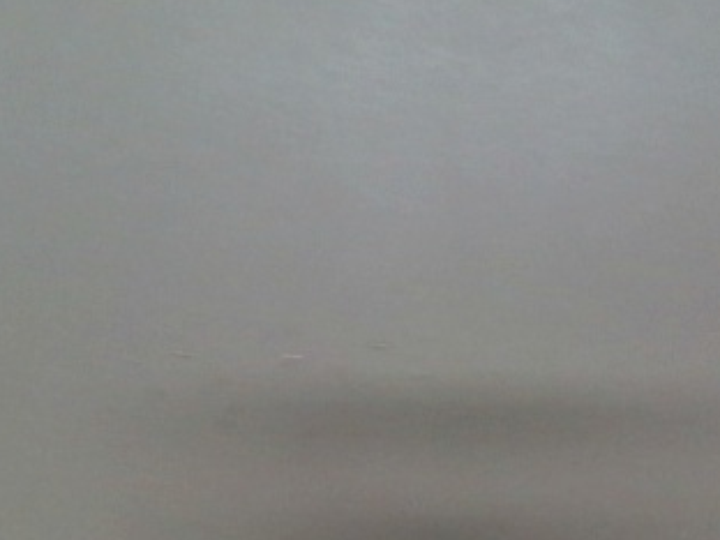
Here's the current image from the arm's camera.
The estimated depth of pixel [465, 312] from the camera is 19.5 in.
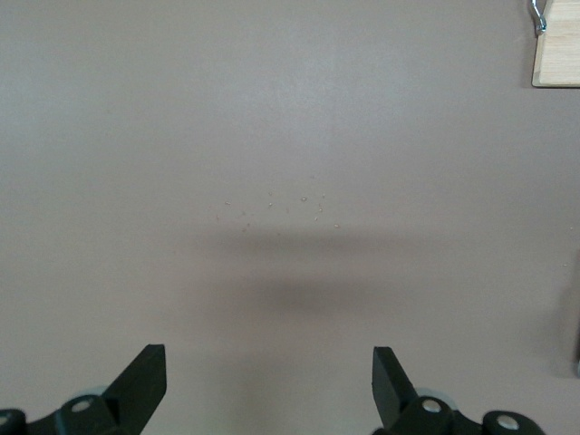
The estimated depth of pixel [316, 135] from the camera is 19.2 in.
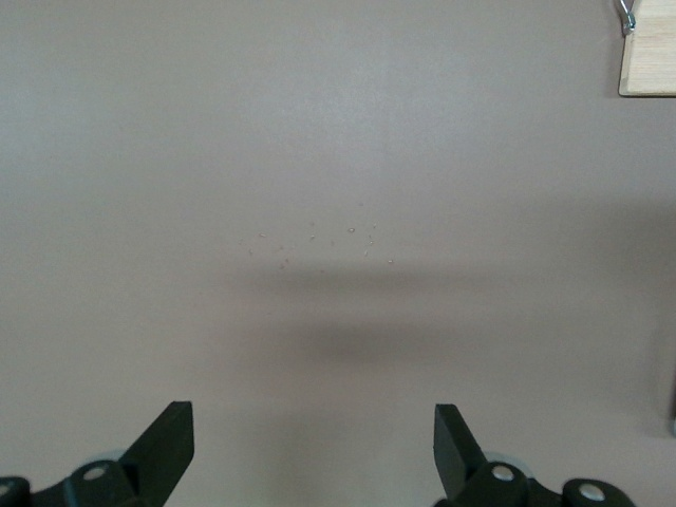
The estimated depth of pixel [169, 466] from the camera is 5.1 in.
